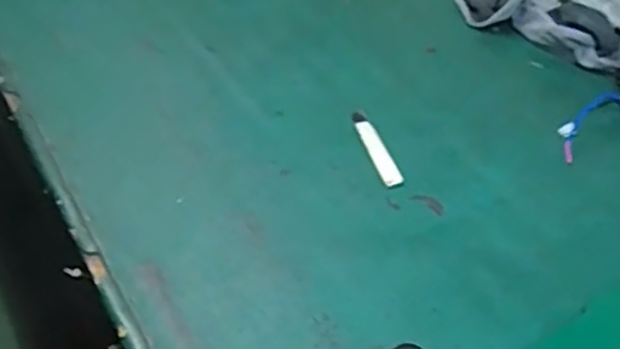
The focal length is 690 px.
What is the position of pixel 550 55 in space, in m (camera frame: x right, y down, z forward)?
(0.358, -0.178, 0.997)

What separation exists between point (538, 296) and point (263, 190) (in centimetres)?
30.6

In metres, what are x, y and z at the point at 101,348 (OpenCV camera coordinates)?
(-0.389, 0.328, 1.325)

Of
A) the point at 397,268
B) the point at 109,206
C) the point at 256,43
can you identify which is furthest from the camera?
the point at 256,43

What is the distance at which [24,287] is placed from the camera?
1577 millimetres

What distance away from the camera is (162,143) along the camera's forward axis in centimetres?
81.8

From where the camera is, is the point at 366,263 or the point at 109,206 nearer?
the point at 366,263

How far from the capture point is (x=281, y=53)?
95.5cm

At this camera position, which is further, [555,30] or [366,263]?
[555,30]

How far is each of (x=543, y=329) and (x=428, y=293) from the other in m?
0.11

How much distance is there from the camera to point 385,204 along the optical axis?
2.381 ft

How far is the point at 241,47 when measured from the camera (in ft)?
3.19

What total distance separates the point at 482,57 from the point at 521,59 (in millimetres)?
59

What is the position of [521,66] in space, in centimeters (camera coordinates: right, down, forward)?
(30.3, -15.5, 96.2)

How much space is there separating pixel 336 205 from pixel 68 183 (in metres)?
0.28

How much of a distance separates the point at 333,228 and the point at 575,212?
0.27 m

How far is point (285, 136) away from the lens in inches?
32.30

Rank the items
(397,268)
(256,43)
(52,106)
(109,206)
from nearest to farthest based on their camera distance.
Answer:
(397,268) < (109,206) < (52,106) < (256,43)

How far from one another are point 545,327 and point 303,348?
22.1 centimetres

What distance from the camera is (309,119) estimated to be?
84.2 cm

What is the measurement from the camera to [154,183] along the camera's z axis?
755 mm

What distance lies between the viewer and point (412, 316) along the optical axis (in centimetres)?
61.2
